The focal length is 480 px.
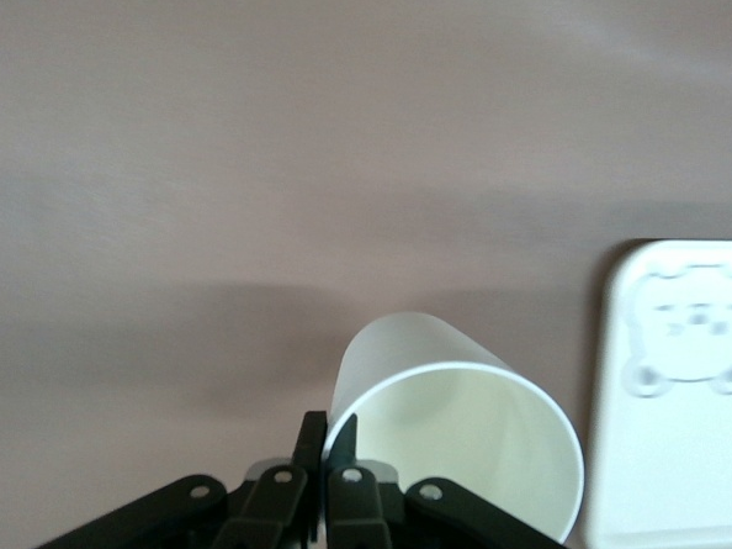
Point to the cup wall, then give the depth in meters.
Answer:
(454,395), 0.210 meters

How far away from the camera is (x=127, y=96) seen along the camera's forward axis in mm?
247

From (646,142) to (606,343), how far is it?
125 millimetres

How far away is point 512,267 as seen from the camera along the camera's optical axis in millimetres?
289

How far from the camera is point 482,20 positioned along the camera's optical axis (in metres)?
0.267

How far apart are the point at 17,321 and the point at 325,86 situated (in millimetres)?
210

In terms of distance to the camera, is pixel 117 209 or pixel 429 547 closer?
pixel 429 547

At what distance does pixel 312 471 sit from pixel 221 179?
180mm

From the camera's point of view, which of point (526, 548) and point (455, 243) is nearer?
point (526, 548)

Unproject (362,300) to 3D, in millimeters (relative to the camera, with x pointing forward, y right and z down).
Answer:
(279, -2, 15)

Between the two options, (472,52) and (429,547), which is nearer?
(429,547)

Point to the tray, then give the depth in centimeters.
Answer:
[682, 469], 32.1 centimeters

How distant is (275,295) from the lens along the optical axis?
0.271 metres

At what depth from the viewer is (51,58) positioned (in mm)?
240

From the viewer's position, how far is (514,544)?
9.3 cm

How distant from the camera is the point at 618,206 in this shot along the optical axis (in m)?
0.293

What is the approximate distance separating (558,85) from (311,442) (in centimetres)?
24.6

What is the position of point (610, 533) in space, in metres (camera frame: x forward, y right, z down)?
(0.318, 0.164, 0.173)

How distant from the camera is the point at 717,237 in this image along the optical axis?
30.4 cm
